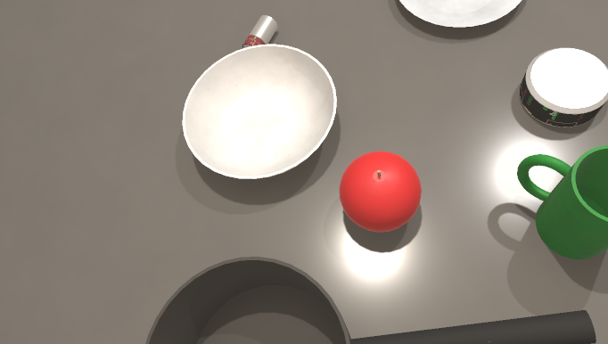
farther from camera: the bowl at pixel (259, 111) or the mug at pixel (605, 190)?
bowl

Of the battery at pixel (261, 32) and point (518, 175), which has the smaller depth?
point (518, 175)

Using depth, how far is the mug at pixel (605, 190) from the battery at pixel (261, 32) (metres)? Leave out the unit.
0.423

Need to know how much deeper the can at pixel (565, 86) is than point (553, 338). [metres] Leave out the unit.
0.171

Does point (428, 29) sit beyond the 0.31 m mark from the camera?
Yep.

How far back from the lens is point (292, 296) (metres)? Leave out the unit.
0.466

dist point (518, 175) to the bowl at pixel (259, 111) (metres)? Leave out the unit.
0.299

